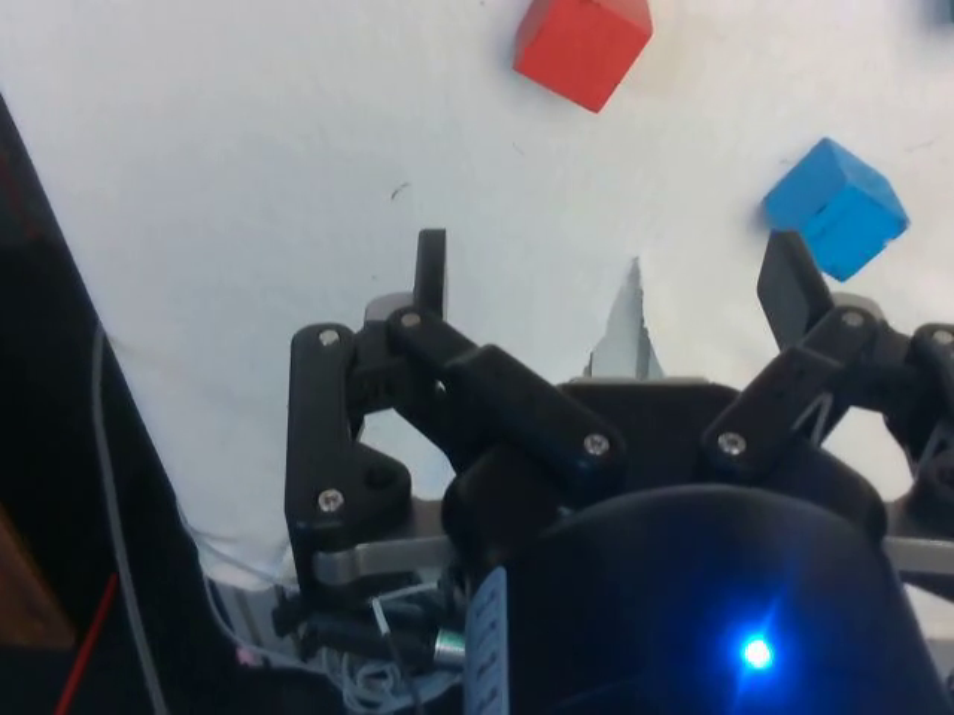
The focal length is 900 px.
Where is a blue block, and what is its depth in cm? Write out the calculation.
Position in the image: (832, 200)
Endpoints: (793, 167), (877, 252)
Apparent size = sqrt((877 - 793)**2 + (252 - 167)**2) = 120 px
Real size ~ 6.7 cm
Depth = focal length * real size / apparent size = 900 * 6.7 / 120 = 50.2 cm
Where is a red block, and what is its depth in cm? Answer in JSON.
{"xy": [577, 45], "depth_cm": 43.7}
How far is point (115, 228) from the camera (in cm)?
59.1
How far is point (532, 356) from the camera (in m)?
0.640
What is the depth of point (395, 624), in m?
0.864
